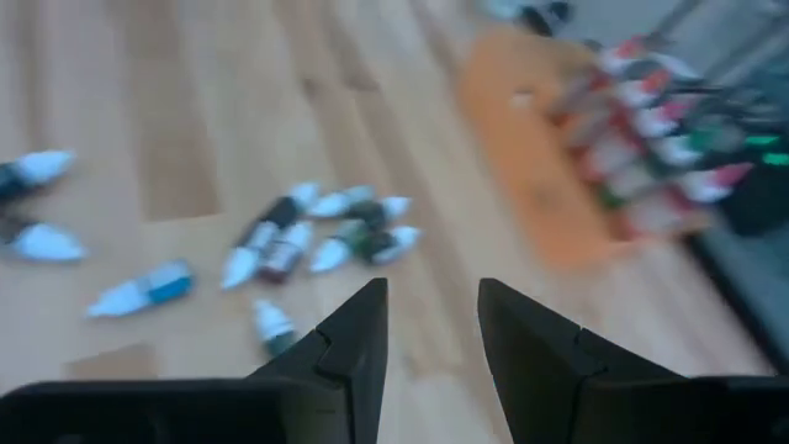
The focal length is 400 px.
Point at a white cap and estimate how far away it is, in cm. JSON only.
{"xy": [44, 242], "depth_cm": 20.8}
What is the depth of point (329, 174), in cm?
32.1
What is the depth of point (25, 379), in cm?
19.1
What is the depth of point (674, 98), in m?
0.39
